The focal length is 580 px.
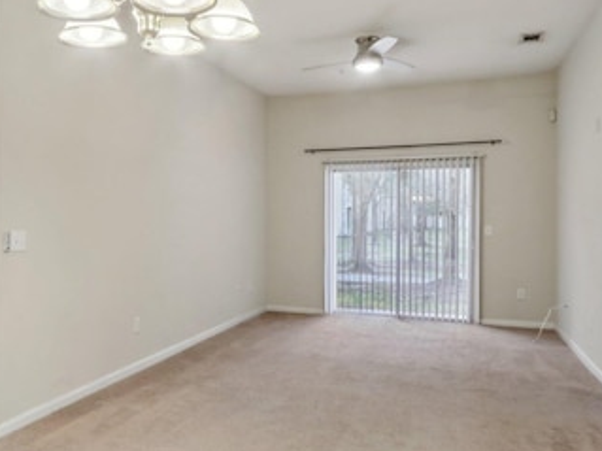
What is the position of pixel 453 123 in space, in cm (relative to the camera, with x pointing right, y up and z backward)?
(177, 123, -723)

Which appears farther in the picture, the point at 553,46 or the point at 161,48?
the point at 553,46

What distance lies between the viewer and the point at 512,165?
23.3ft

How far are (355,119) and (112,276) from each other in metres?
4.26

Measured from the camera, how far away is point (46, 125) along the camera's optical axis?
11.2 ft

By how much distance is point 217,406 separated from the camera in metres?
3.85

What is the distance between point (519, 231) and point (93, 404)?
17.2 ft

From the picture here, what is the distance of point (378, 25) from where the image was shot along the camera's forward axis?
16.4 feet

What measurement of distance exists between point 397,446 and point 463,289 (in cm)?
419

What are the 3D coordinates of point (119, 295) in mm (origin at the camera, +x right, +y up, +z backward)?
(-1396, -533, -4309)

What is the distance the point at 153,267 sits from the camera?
4.80 m

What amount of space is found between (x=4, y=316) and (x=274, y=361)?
2535 millimetres

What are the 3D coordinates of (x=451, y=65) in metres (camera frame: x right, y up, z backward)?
(1.56, 1.72, -6.43)

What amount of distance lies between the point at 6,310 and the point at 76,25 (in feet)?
5.79

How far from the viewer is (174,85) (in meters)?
5.12

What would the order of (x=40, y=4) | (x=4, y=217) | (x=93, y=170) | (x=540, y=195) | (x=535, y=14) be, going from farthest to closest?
(x=540, y=195) → (x=535, y=14) → (x=93, y=170) → (x=4, y=217) → (x=40, y=4)

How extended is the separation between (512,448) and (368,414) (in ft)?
2.74

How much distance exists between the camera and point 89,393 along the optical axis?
12.8 ft

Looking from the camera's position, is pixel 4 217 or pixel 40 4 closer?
pixel 40 4

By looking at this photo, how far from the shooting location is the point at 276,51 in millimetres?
5609

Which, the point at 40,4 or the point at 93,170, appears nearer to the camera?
the point at 40,4

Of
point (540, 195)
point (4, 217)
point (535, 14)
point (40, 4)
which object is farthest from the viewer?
point (540, 195)

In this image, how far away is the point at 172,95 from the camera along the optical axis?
508cm
